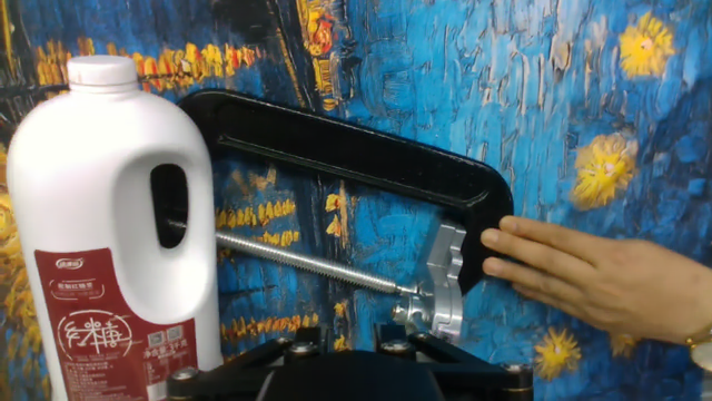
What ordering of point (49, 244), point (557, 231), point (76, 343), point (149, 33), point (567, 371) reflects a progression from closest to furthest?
point (49, 244), point (76, 343), point (149, 33), point (557, 231), point (567, 371)

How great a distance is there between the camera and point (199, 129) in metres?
0.386

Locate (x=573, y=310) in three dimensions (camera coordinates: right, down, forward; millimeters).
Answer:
(178, 95, 422)

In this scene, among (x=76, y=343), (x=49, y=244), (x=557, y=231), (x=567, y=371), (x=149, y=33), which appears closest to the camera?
(x=49, y=244)

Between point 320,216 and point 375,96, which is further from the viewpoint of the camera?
point 320,216

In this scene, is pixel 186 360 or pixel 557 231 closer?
pixel 186 360

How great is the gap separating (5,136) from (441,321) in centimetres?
36.6

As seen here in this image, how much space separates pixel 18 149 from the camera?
294 mm

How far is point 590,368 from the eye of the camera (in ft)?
1.643

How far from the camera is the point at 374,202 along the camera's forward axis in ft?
1.401

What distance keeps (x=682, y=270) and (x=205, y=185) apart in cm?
36.3

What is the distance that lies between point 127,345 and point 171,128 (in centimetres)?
15.1

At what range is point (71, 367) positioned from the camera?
340 mm

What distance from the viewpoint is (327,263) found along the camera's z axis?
422 millimetres

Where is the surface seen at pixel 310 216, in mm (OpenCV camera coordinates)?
(-42, 18, 430)

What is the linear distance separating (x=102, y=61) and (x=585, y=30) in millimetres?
341

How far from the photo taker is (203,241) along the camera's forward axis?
38.0 centimetres

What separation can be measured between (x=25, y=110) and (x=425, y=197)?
317mm

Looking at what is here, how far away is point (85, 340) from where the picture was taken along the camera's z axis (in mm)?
333

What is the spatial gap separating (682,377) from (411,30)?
443 mm

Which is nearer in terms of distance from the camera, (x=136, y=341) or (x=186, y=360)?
(x=136, y=341)

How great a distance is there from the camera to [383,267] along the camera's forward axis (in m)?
0.450

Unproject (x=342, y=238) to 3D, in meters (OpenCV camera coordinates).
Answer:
(-0.015, 0.038, 0.438)
